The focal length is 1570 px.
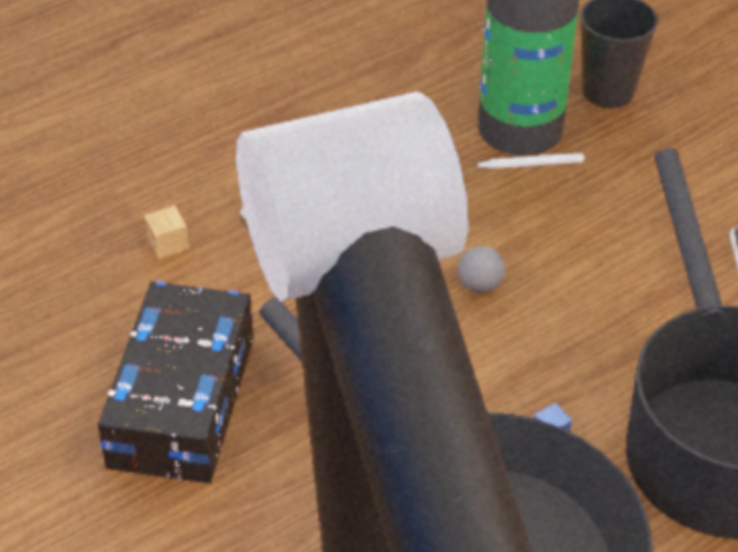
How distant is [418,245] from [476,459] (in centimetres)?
8.7

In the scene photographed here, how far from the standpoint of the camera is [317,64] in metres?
1.670

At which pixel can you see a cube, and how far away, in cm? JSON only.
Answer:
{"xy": [166, 231], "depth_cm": 145.4}

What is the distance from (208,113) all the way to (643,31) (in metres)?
0.454

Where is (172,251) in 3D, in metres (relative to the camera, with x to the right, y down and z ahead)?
(-0.184, -0.023, 1.473)

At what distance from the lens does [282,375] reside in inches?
54.11

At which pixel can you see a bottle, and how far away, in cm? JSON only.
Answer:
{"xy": [531, 15], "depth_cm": 144.5}

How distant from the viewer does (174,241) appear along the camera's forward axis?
1.465 meters

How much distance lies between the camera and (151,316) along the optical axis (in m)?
1.340

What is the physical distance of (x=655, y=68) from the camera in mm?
1669

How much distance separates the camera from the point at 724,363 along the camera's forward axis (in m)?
1.351

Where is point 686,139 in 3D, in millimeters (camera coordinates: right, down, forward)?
(322, -139, 1590)

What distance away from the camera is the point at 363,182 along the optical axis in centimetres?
60.7

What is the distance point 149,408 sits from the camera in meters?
1.272
